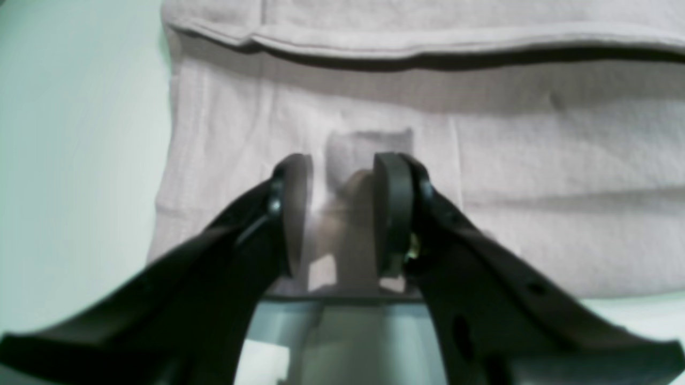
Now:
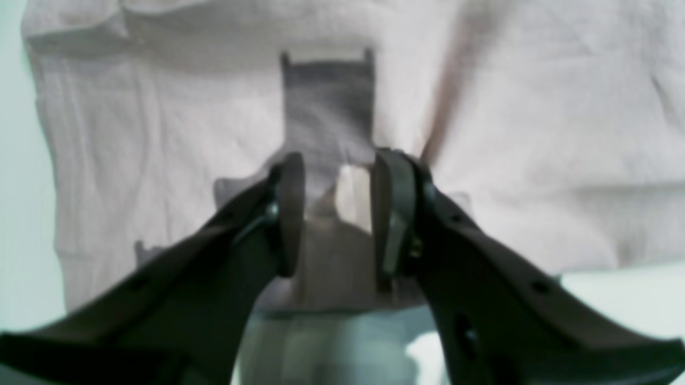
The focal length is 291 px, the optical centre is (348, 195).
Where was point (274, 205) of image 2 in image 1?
on the gripper
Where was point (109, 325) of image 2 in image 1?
on the gripper
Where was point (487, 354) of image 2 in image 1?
on the gripper
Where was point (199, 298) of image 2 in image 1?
on the gripper
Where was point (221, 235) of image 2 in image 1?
on the gripper
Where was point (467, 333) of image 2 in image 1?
on the gripper
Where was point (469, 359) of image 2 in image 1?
on the gripper
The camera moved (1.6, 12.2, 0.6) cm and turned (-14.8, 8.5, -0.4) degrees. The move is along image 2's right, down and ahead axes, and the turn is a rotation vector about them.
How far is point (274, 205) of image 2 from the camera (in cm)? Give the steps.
Match in image 1: it moves with the camera, so can't triangulate
Depth ≈ 9.1 cm
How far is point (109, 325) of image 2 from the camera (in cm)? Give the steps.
Match in image 1: it moves with the camera, so can't triangulate
Depth ≈ 4.8 cm
